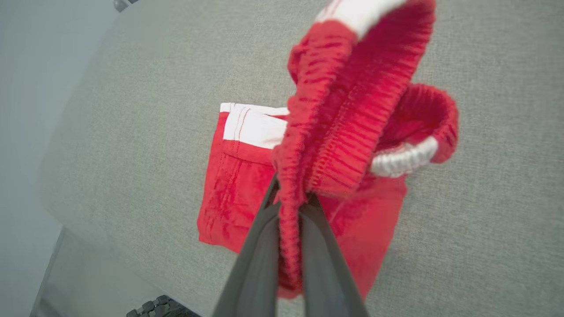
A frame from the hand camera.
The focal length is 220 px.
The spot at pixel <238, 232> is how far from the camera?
20.8 centimeters
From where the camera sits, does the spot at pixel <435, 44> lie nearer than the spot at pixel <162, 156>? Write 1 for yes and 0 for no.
1
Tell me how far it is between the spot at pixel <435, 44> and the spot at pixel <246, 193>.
23.5 centimeters
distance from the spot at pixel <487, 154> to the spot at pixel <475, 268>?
8.9 centimeters
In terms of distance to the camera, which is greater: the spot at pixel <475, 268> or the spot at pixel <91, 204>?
the spot at pixel <91, 204>
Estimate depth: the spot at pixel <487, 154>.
16.7 centimeters
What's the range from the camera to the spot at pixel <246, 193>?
21.4 centimeters
